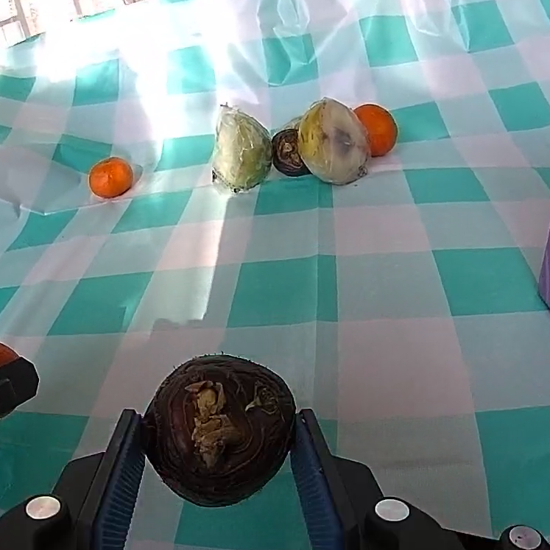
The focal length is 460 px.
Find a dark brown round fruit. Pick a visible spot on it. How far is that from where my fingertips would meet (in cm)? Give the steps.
Where the fingertips would meet: pixel (221, 437), depth ≈ 12.9 cm
Dark brown round fruit: pixel (220, 420), depth ≈ 10.8 cm
Ahead = object depth − fingertip depth = 10.8 − 12.9 = -2.1 cm
Right of the fingertips ≈ 0.0 cm
Down from the fingertips ≈ -1.0 cm
Distance = √(ahead² + right² + down²) = √((-2.1)² + 0.0² + (-1.0)²) = 2.3 cm
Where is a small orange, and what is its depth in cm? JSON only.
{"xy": [380, 124], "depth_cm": 32.3}
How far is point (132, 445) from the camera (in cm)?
10.5
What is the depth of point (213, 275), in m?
0.27
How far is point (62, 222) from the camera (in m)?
0.39
